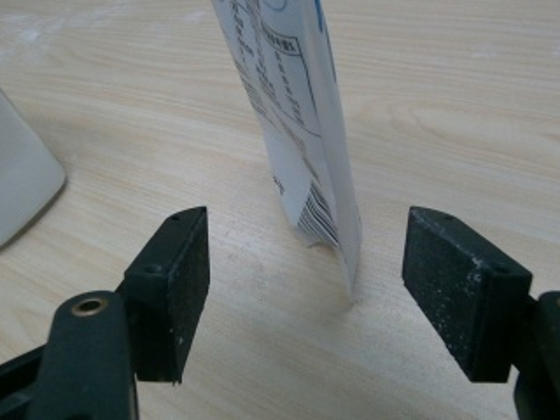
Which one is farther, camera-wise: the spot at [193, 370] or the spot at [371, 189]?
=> spot at [371, 189]
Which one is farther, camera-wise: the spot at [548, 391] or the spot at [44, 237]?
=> spot at [44, 237]
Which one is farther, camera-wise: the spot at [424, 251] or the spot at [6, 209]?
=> spot at [6, 209]
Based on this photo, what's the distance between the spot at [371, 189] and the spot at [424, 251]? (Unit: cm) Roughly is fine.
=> 10
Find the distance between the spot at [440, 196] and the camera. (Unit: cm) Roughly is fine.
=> 18
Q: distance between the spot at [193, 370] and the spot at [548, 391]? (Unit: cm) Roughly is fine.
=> 12
